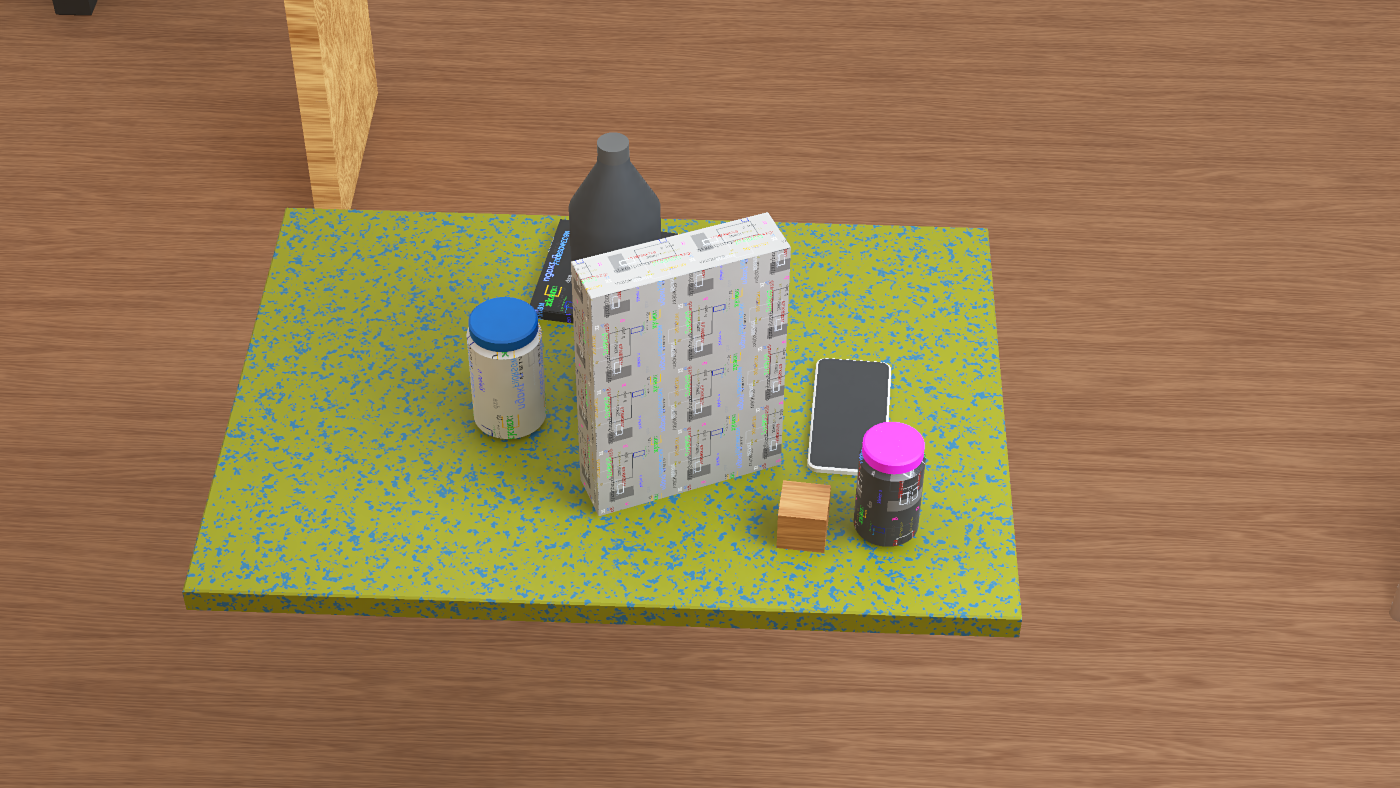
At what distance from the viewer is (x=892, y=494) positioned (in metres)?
2.059

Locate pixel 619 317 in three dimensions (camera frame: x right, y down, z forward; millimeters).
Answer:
(-72, -68, 1975)

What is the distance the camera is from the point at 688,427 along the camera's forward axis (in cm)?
210.6

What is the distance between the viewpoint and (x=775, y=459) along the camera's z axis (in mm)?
2186

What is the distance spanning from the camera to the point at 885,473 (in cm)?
204.8

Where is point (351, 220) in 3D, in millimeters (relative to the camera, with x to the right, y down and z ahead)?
(-387, -193, 2461)

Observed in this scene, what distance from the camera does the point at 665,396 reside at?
2066 mm

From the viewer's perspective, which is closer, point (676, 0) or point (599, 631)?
point (599, 631)

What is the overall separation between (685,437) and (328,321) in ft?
1.500

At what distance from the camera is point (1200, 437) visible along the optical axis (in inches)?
128.11

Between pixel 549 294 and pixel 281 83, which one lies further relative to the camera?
pixel 281 83

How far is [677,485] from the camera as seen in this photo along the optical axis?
2.156m

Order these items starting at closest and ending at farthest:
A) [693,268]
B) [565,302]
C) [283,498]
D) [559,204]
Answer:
[693,268]
[283,498]
[565,302]
[559,204]

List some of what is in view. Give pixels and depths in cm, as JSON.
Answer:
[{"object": "box", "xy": [680, 361], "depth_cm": 204.2}, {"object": "cube", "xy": [803, 516], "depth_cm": 208.3}]

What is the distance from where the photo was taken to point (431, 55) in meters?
3.926

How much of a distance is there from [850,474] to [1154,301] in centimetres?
142.2

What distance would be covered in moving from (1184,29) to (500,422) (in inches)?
86.99

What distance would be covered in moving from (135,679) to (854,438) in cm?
119.0
